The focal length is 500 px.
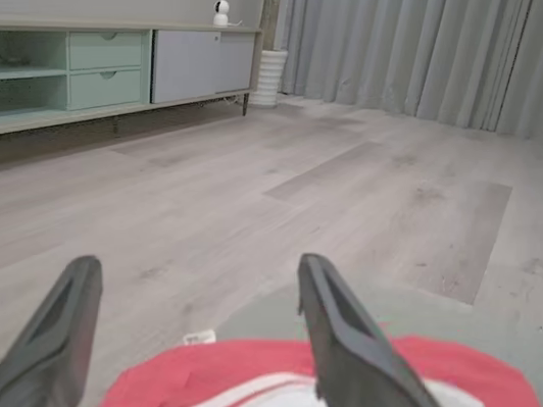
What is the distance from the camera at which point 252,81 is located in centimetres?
304.7

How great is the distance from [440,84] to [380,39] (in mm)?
523

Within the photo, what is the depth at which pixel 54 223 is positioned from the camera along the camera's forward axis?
132.2cm

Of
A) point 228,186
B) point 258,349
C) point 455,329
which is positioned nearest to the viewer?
point 258,349

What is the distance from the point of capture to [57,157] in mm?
1859

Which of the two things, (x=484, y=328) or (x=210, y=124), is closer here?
(x=484, y=328)

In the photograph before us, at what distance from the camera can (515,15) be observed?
335.0 cm

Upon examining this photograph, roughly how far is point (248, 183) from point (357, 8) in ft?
7.792

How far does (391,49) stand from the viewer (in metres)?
3.701

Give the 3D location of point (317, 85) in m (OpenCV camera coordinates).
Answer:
(0.341, -0.902, 3.972)

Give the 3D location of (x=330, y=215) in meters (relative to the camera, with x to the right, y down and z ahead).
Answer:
(0.185, 0.042, 1.671)

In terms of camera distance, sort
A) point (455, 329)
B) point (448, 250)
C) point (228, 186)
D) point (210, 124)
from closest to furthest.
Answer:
1. point (455, 329)
2. point (448, 250)
3. point (228, 186)
4. point (210, 124)

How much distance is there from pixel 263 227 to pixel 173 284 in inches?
17.28

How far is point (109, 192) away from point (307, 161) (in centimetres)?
94.9

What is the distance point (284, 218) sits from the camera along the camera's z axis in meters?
1.600

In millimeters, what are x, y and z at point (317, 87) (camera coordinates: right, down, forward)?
(341, -887, 3976)

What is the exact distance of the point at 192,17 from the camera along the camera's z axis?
291.5cm

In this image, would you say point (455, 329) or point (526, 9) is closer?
point (455, 329)

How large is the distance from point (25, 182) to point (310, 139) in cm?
151.4

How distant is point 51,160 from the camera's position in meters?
1.826

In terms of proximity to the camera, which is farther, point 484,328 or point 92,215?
point 92,215

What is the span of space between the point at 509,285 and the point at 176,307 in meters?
0.875

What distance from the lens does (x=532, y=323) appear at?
46.94 inches
